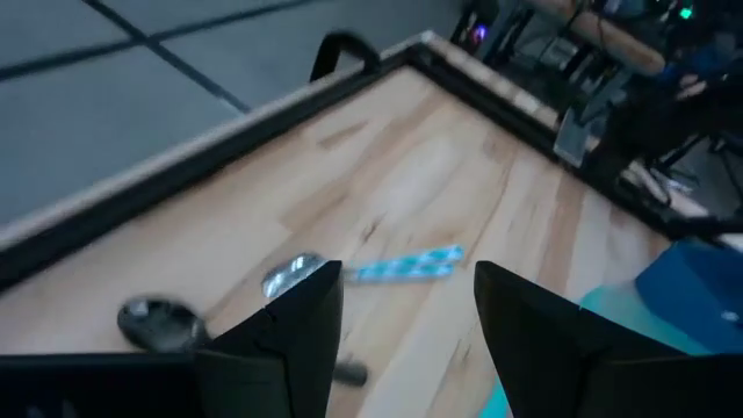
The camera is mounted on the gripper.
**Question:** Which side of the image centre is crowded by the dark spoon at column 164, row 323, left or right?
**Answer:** left

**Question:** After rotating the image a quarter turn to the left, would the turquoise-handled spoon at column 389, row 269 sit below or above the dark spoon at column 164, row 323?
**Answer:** above

